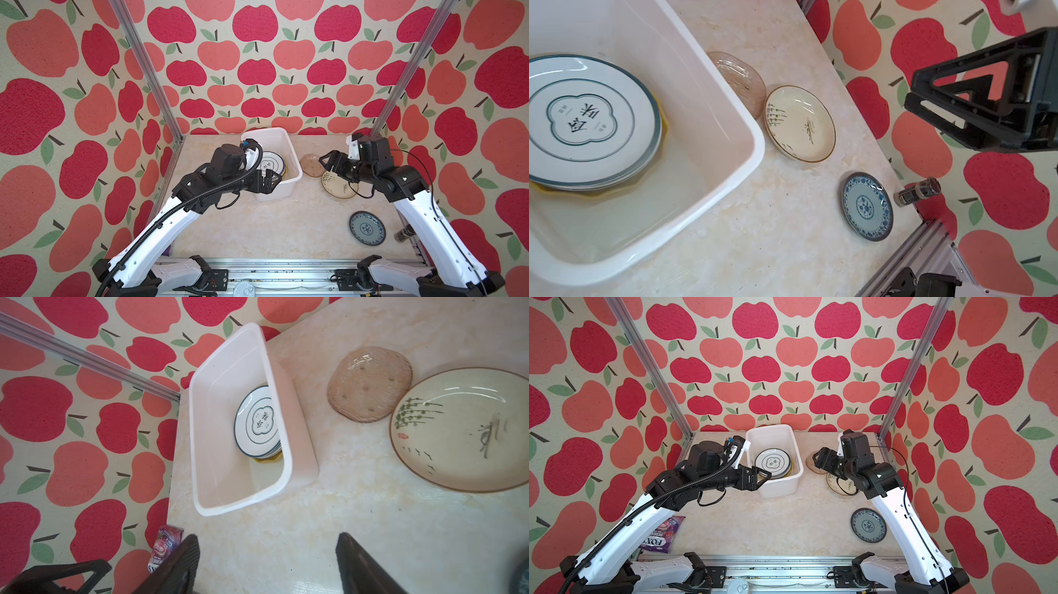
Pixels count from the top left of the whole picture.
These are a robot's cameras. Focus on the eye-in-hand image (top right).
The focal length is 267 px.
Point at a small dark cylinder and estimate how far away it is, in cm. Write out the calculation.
Pixel: (916, 191)
Edge pixels: (894, 199), (939, 184)
Size in the image = √((939 − 894)² + (199 − 184)²) = 47 px
Actual size ≈ 11.1 cm
Distance from the camera = focal length × actual size ÷ size in the image = 267 × 11.1 ÷ 47 = 63.1 cm
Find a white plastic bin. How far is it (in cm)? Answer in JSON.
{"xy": [746, 165], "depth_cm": 30.0}
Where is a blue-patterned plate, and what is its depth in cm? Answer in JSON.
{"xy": [867, 206], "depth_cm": 62.2}
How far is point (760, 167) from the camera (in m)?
0.519
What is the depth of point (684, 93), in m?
0.378
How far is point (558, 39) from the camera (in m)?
0.358
